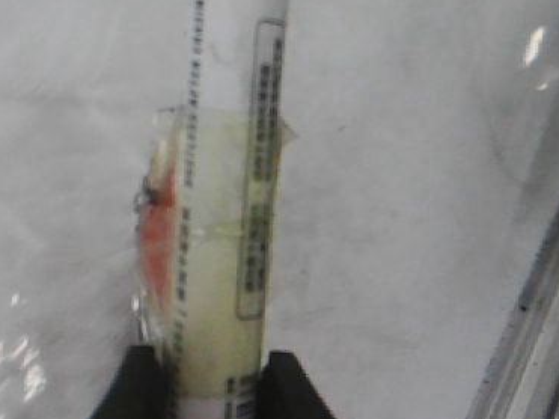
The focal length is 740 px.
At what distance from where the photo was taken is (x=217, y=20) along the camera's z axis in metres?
0.10

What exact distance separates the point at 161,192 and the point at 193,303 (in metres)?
0.02

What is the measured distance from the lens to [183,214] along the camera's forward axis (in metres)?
0.11

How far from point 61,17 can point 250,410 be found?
100 mm

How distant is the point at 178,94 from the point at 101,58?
20mm

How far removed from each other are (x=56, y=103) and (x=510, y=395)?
13.3 cm

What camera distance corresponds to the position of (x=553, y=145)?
244 millimetres

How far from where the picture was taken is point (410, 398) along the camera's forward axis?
183mm

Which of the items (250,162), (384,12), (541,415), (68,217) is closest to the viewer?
(250,162)

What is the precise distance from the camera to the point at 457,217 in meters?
0.21

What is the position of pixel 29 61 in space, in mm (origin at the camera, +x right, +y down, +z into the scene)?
(-54, -32, 156)

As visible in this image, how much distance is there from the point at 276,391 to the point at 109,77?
0.308ft

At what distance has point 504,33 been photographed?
0.25 m

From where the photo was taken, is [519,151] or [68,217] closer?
[68,217]

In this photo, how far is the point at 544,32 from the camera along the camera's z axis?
0.856ft

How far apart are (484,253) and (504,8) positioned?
0.296 feet

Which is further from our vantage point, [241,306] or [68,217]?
[68,217]

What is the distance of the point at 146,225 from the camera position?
5.02 inches

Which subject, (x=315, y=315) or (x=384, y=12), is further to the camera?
(x=384, y=12)

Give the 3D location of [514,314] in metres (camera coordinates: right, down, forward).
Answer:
(0.063, 0.028, 0.210)

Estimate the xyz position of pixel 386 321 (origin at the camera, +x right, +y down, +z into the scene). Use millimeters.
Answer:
(26, 28, 186)

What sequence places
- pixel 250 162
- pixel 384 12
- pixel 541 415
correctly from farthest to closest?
pixel 384 12, pixel 541 415, pixel 250 162

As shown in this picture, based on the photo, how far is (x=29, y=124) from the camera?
0.15 metres
